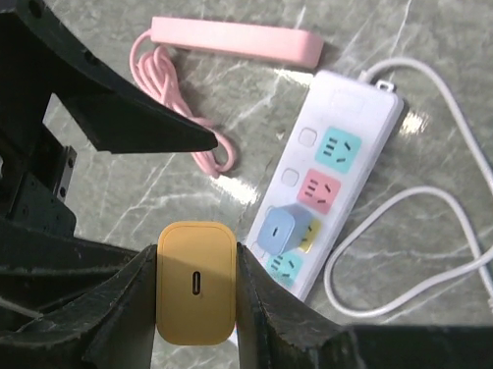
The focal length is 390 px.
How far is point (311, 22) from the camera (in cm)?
38.2
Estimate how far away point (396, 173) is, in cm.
34.9
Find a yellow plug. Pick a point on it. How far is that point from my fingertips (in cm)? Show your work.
Where the fingertips would meet: pixel (196, 253), depth ~ 14.9 cm
Yellow plug: pixel (195, 302), depth ~ 13.3 cm
Forward = object depth - fingertip depth = 13.3 - 14.9 = -1.6 cm
Right of the fingertips ~ 0.0 cm
Down from the fingertips ~ 1.5 cm
Total distance = sqrt(forward**2 + right**2 + down**2) = sqrt((-1.6)**2 + 0.0**2 + 1.5**2) = 2.2 cm
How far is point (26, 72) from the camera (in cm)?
18.0
